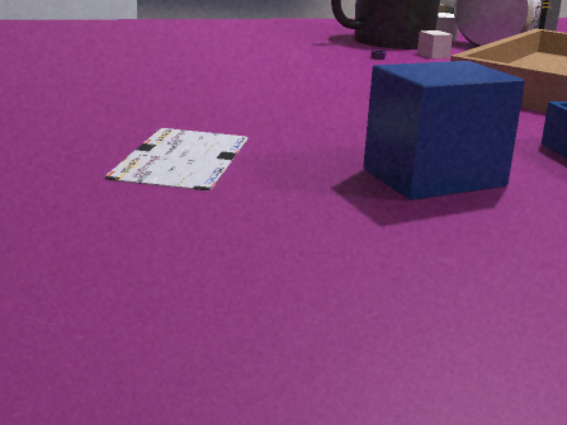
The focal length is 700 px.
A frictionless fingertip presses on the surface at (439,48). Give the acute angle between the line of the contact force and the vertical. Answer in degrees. 89°
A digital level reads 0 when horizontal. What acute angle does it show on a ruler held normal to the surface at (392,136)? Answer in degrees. 0°
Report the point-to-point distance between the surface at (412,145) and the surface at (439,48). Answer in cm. 37.3 cm
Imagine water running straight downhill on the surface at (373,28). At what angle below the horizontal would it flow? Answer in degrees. 87°
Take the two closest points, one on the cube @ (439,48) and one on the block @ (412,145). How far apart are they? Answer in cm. 29.7 cm
